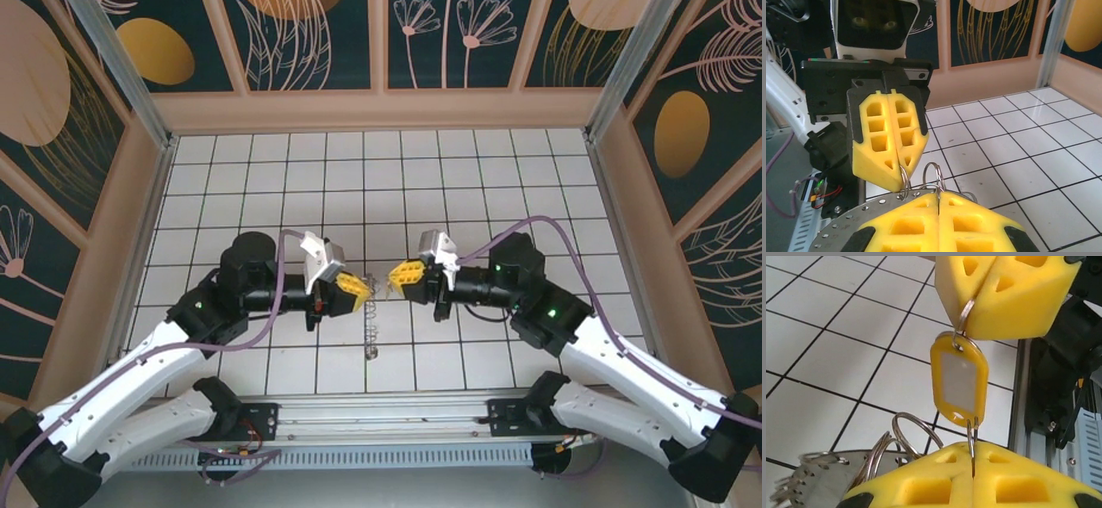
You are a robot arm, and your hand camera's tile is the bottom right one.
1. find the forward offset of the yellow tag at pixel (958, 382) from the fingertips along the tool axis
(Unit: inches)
1.1 in
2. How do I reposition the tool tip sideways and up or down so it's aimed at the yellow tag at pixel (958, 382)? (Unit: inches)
Left 0.2 in, up 0.3 in
